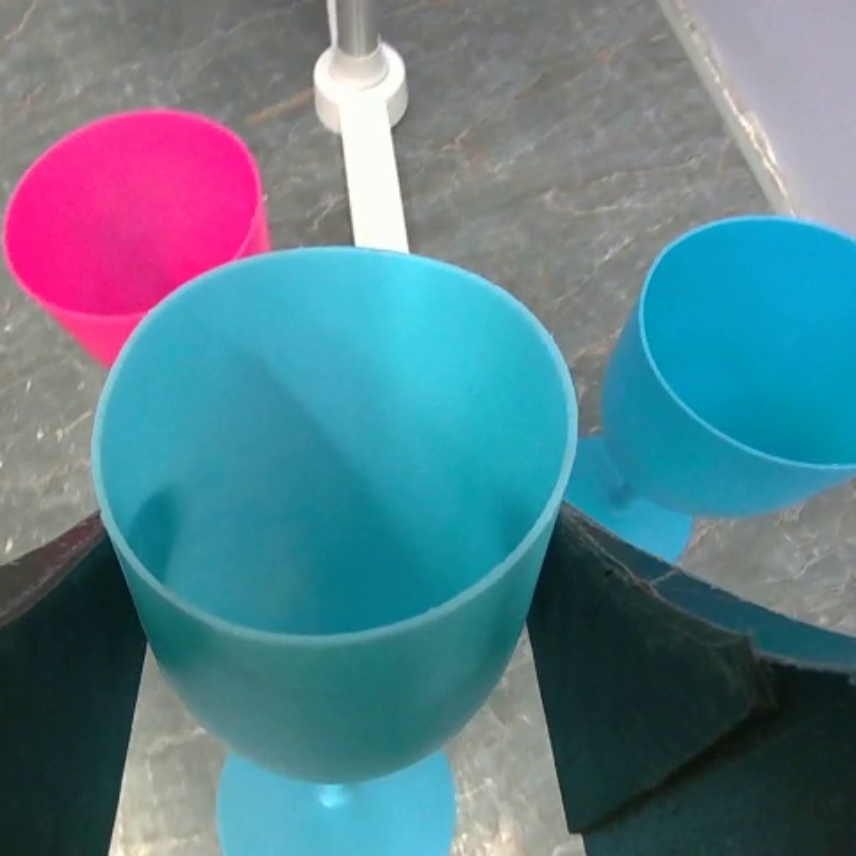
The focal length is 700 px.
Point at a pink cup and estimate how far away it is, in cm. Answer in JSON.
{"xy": [143, 200], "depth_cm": 25.9}
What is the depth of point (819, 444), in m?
0.228
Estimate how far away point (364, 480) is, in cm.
16.6
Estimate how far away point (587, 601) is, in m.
0.094
